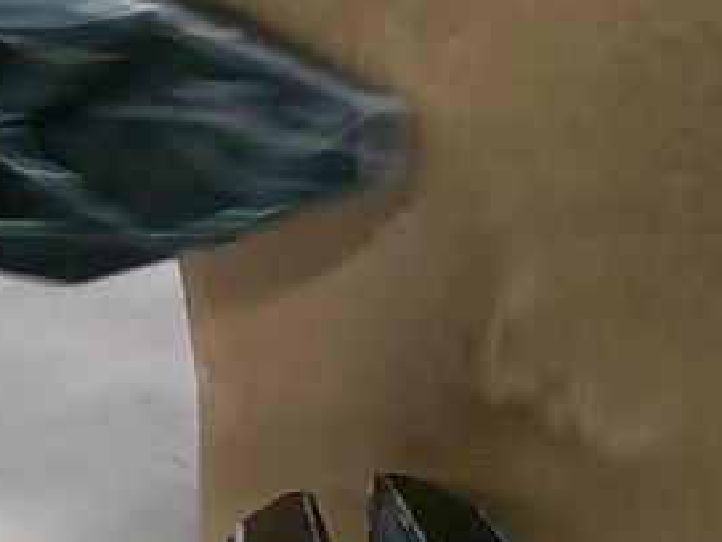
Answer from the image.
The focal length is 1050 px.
Input: For this image, determine the depth of pixel [378, 320]. (in centimeters) A rough figure will do. Number only.
Output: 9
Input: How far off is pixel [139, 203] from whoever took this picture (centimeters)? A rough figure will do. Number only.
Output: 9
Input: How far back from the lens is pixel [558, 35] (centimeters)? A rough figure will do. Number only.
Output: 8
Input: How far away does pixel [362, 11] sit from the point where this was shot (centimeters)? A rough figure will do. Number only.
Output: 8
